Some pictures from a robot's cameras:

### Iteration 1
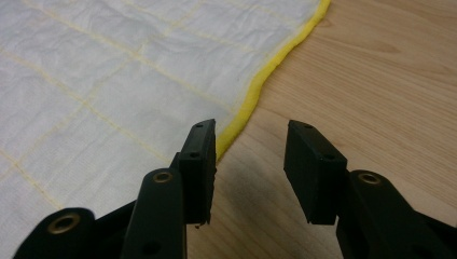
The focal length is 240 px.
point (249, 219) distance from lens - 4.4 inches
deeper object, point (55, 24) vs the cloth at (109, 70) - point (55, 24)
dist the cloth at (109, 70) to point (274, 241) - 5.8 inches

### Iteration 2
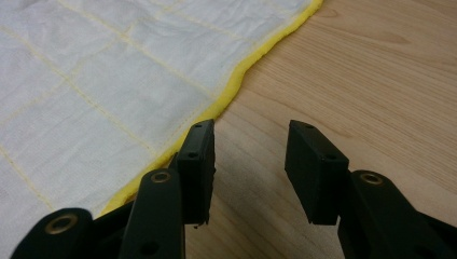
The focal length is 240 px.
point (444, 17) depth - 6.8 inches

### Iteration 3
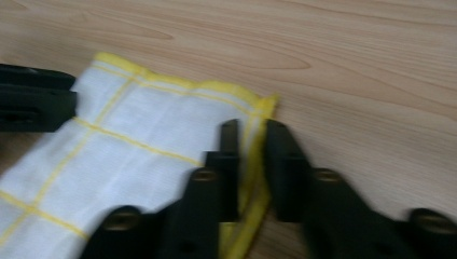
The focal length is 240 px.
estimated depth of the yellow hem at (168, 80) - 5.3 inches
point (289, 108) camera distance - 5.0 inches
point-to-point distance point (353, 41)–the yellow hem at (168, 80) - 4.4 inches
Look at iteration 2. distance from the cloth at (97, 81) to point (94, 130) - 1.4 inches
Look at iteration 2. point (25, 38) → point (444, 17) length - 12.0 inches
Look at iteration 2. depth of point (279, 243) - 3.9 inches
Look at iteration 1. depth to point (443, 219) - 4.3 inches
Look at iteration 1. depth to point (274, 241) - 4.2 inches
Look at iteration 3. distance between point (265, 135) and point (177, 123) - 1.7 inches
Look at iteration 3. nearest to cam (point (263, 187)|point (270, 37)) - point (263, 187)
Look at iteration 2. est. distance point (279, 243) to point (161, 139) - 3.0 inches
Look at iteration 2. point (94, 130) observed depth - 5.0 inches
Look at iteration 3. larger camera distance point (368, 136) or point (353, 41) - point (353, 41)
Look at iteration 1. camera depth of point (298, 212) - 4.4 inches
